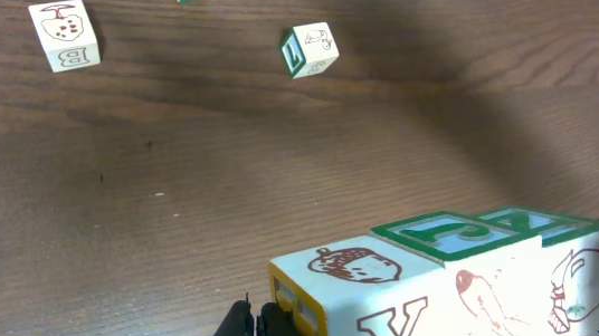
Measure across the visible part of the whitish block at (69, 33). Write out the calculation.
True size ≈ 3.0 cm
Endpoints: (42, 43), (91, 25)
Apparent size = √((91 - 42)² + (43 - 25)²) = 52 px
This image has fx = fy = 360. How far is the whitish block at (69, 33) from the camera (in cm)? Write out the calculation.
Depth = focal length · true size / apparent size = 360 · 3.0 / 52 = 20.8 cm
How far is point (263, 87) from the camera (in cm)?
28.4
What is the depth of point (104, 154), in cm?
23.8
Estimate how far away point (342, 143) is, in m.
0.298
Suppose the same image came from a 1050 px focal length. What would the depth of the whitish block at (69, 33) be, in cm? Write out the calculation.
Depth = focal length · true size / apparent size = 1050 · 3.0 / 52 = 60.6 cm
